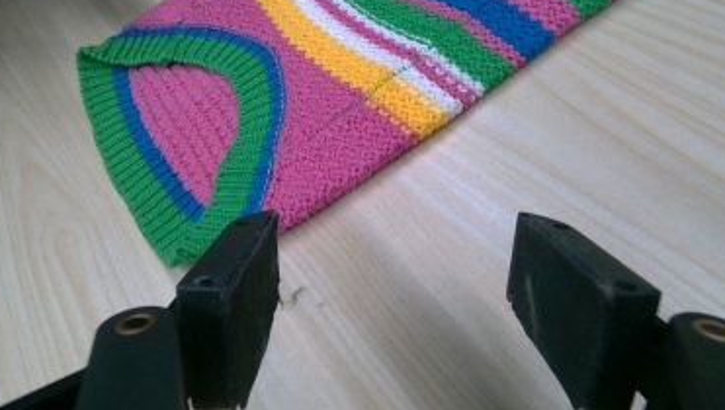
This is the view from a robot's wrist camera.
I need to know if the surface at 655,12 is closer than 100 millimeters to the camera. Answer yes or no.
no

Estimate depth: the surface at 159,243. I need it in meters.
0.157 meters

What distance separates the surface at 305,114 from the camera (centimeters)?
16.7 centimeters

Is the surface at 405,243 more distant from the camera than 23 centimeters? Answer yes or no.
no

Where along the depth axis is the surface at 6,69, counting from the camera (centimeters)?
24.1 centimeters

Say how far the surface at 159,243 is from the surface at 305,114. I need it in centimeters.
7.4 centimeters

